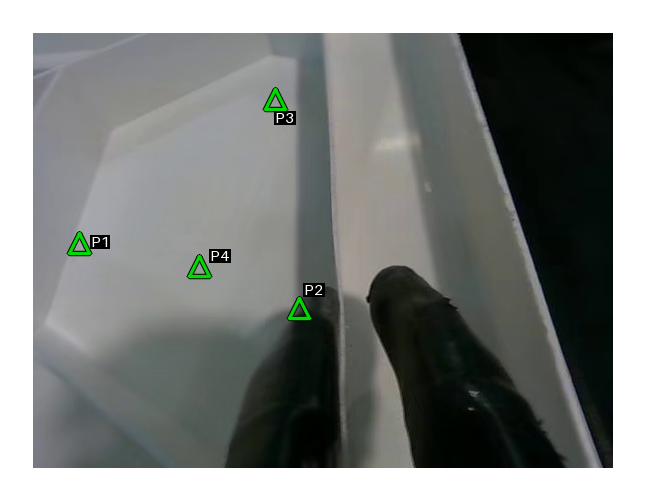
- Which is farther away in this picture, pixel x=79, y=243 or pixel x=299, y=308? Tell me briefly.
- Given pixel x=79, y=243 and pixel x=299, y=308, the farther one from the lens is pixel x=79, y=243.
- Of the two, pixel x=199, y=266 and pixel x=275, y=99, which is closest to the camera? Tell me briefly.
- Of pixel x=199, y=266 and pixel x=275, y=99, the shallower in depth is pixel x=199, y=266.
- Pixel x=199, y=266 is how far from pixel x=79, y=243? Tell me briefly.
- Pixel x=79, y=243 and pixel x=199, y=266 are 7.5 centimetres apart.
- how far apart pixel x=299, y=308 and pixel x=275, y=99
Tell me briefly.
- The segment joining pixel x=299, y=308 and pixel x=275, y=99 has a length of 15.6 centimetres.
